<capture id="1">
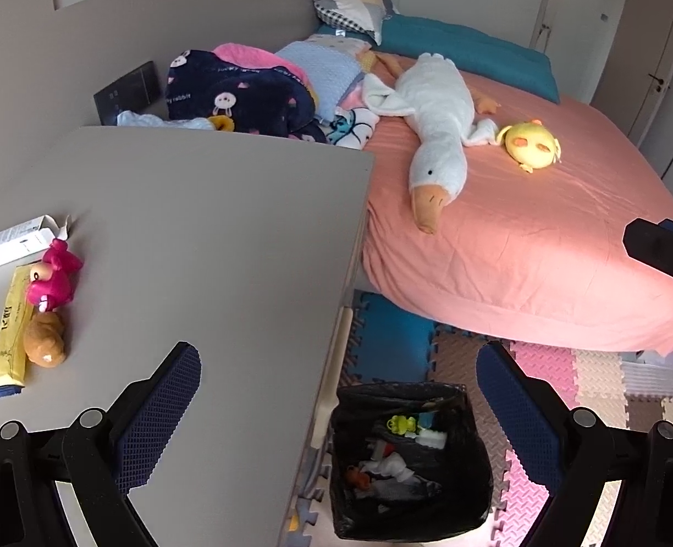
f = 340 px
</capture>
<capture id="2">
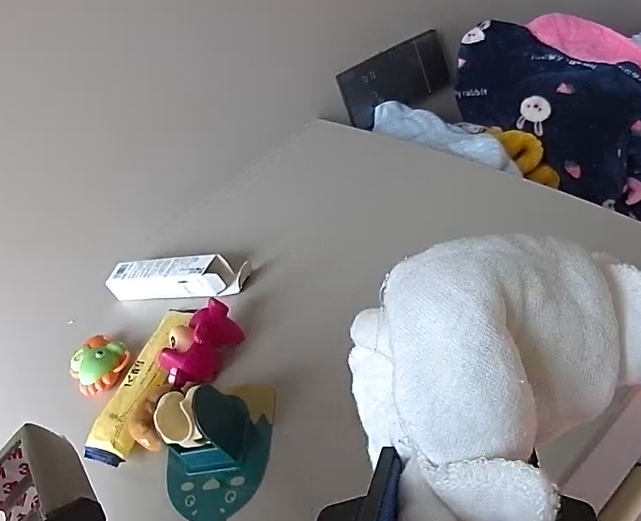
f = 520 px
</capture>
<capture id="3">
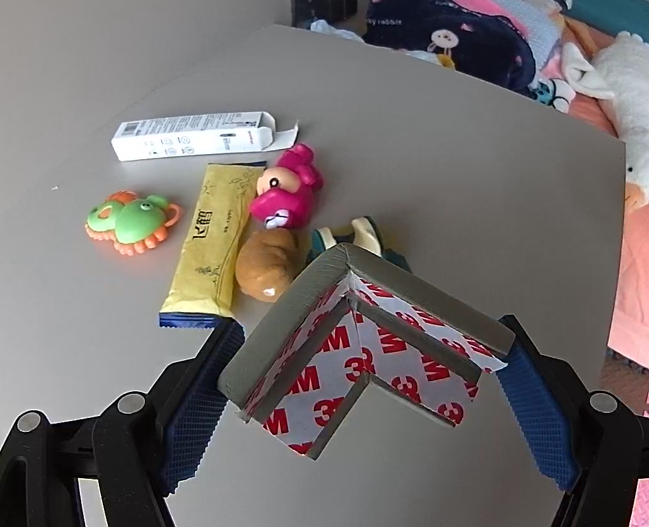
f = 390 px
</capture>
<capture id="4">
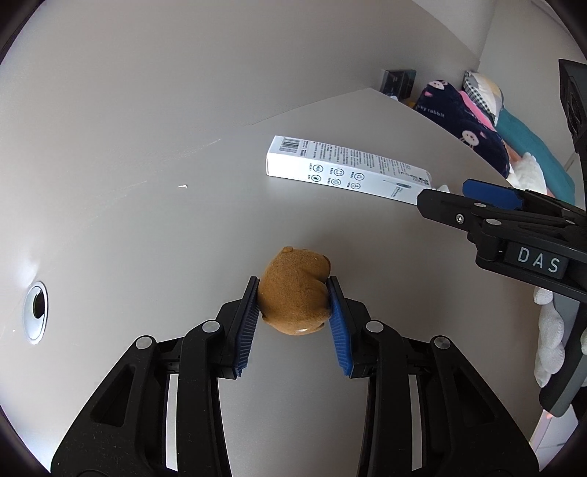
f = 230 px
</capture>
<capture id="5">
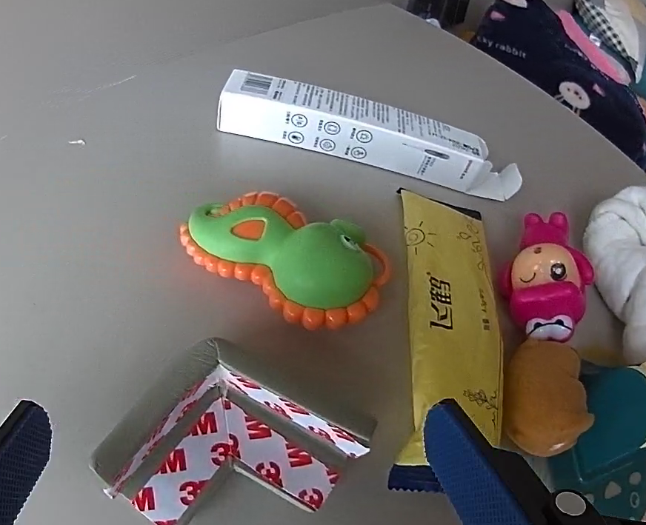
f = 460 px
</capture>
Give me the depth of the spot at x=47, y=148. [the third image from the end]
Approximately 31.3cm.

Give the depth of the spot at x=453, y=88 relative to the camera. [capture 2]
Approximately 71.3cm.

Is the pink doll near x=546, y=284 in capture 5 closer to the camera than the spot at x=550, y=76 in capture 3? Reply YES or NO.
YES.

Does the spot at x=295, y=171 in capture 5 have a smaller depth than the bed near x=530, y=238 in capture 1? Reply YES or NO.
YES.

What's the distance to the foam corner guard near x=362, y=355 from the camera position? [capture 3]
Approximately 11.0cm.

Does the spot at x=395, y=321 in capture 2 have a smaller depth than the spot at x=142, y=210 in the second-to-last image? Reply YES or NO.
YES.

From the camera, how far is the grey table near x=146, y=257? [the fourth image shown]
Approximately 14.0cm.

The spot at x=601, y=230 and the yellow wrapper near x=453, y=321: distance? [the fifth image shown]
Approximately 11.8cm.

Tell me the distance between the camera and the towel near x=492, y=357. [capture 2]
Approximately 9.7cm.

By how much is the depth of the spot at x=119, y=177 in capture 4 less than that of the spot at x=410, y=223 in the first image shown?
62.2cm.

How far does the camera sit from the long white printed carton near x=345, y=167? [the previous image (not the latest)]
Approximately 16.5cm.

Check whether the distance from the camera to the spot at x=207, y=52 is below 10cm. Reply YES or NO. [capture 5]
NO.

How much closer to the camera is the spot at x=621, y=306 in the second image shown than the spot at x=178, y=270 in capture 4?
3.1cm.

